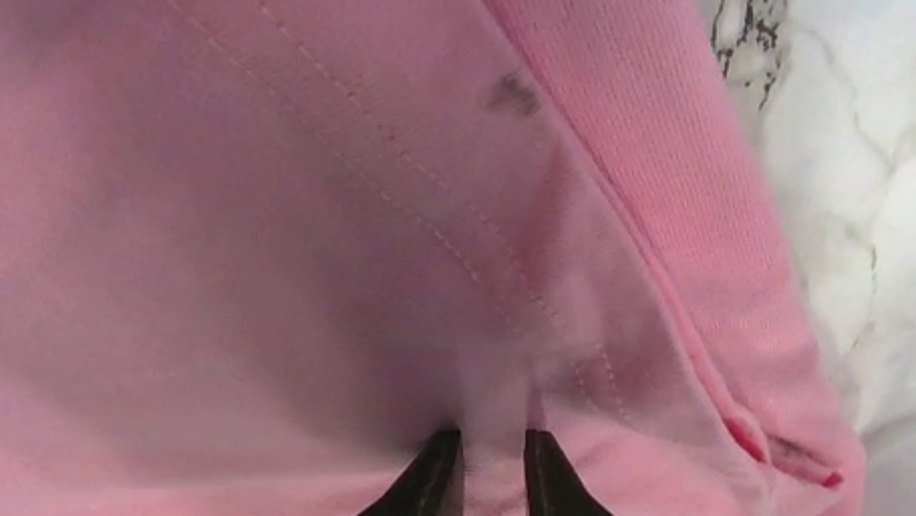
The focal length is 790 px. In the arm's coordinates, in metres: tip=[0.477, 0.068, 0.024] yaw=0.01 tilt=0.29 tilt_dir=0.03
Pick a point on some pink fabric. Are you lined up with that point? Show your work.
Pink fabric: at (286, 156)
Where the gripper would land: (490, 437)
Offset right in the picture ~ -0.022 m
Offset up in the picture ~ 0.068 m
Picture right, in the arm's axes = (cos(yaw), sin(yaw)) = (cos(0.01), sin(0.01)) = (1.000, 0.010)
Picture up, in the arm's axes = (-sin(yaw), cos(yaw)) = (-0.010, 1.000)
Move = offset right * picture right + offset up * picture up = -0.022 * (1.000, 0.010) + 0.068 * (-0.010, 1.000) = (-0.023, 0.068) m
Target = tip + move = (0.477, 0.068) + (-0.023, 0.068) = (0.454, 0.136) m
Length of the move = sqrt((-0.023)**2 + 0.068**2) = 0.072 m
Lined up (within 0.02 m)? 0.072 >= 0.02, so no
